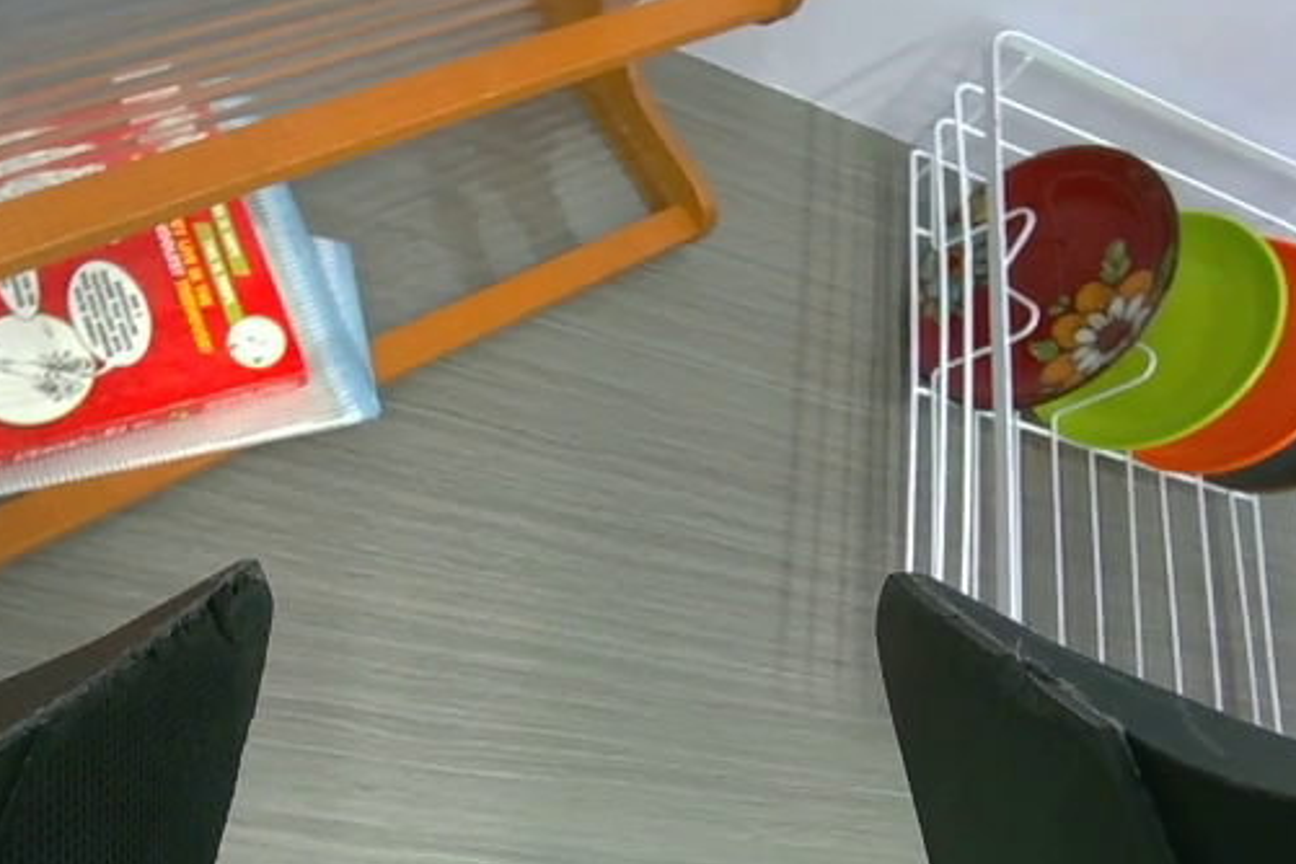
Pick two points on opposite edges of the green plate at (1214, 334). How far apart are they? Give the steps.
Physical span ~ 13.5 cm
Edge pixels: (1108, 445), (1261, 240)
Apparent span = sqrt((1261 - 1108)**2 + (445 - 240)**2) = 256 px
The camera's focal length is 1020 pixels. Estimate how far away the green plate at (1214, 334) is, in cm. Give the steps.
Depth = focal length * physical span / apparent span = 1020 * 13.5 / 256 = 53.8 cm
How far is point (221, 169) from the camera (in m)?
0.321
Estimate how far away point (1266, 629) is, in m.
0.656
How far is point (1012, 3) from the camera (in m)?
0.561
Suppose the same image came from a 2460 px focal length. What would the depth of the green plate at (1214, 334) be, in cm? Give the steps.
Depth = focal length * physical span / apparent span = 2460 * 13.5 / 256 = 129.7 cm
